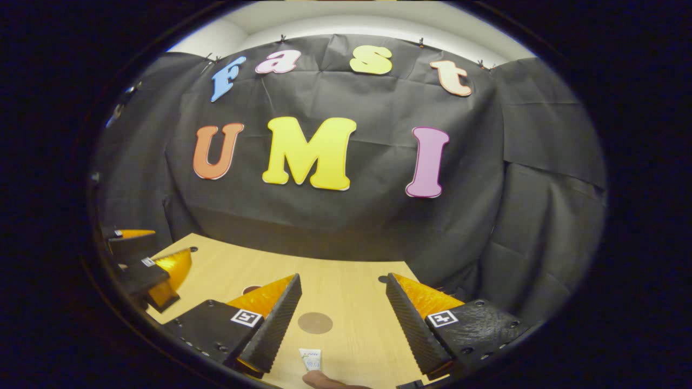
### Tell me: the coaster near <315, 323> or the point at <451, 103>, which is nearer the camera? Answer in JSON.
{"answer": "coaster near <315, 323>"}

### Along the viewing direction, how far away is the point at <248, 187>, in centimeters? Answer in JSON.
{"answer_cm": 67.0}

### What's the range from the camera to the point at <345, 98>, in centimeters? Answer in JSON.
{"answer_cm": 58.1}

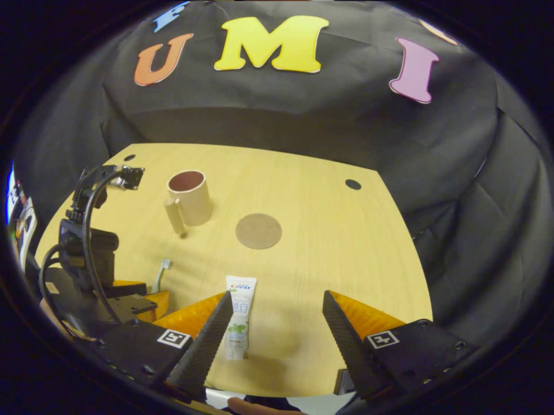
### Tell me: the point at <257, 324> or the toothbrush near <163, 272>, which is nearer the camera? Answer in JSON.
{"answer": "point at <257, 324>"}

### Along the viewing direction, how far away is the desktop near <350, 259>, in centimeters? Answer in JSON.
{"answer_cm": 33.7}

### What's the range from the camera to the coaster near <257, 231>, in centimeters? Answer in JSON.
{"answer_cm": 37.4}

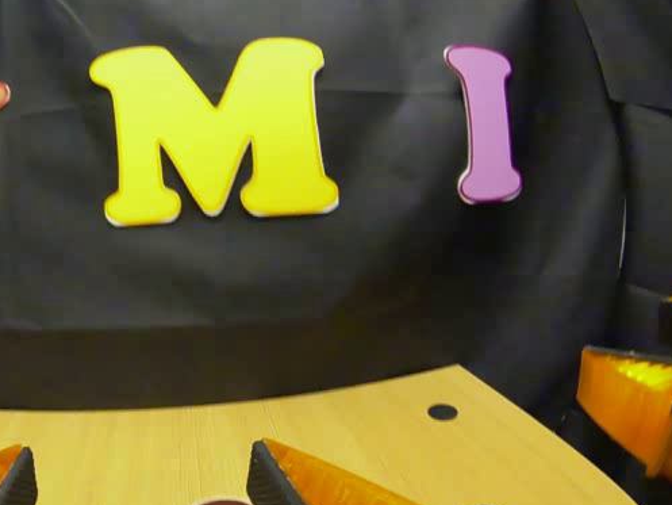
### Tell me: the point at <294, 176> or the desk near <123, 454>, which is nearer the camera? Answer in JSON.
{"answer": "desk near <123, 454>"}

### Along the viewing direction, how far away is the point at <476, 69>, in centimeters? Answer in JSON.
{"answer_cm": 67.5}

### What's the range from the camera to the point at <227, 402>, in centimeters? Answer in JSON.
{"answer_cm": 59.3}

